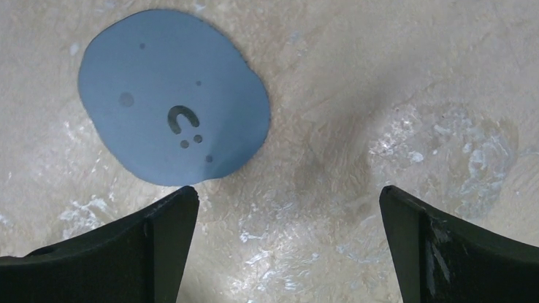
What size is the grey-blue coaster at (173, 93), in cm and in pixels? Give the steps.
Actual size ≈ 8.6 cm
Opposite edges: (115, 23), (229, 173)
Size in pixels = √((229 - 115)² + (173 - 23)²) = 188 px
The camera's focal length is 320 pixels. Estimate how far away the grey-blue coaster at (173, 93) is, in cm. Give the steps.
Distance = focal length × actual size / size in pixels = 320 × 8.6 / 188 = 14.6 cm
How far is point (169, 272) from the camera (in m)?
0.115
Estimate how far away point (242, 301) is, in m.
0.191
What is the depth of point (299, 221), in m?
0.175
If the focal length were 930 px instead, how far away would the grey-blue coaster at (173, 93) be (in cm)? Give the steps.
Distance = focal length × actual size / size in pixels = 930 × 8.6 / 188 = 42.5 cm
